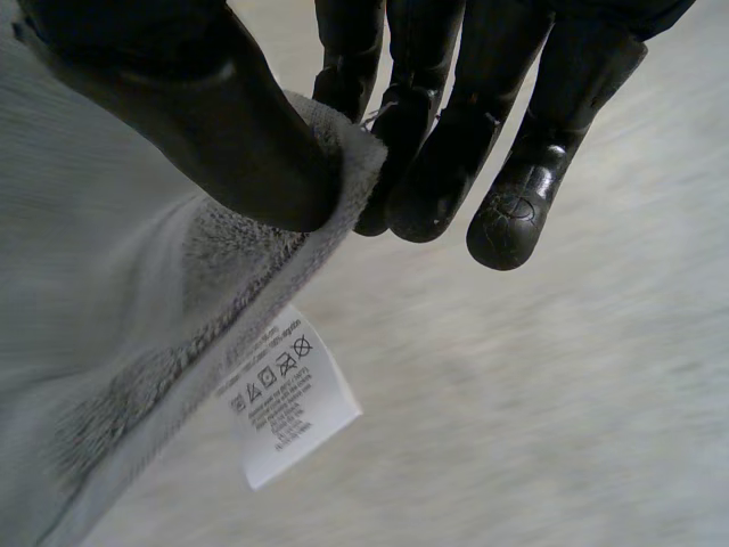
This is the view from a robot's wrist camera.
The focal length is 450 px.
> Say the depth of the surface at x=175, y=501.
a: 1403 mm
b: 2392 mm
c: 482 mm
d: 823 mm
c
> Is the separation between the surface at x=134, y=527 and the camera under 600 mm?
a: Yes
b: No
a
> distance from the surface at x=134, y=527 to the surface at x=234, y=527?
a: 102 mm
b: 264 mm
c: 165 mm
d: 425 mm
a
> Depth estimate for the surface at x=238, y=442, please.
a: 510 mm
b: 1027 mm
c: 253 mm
a
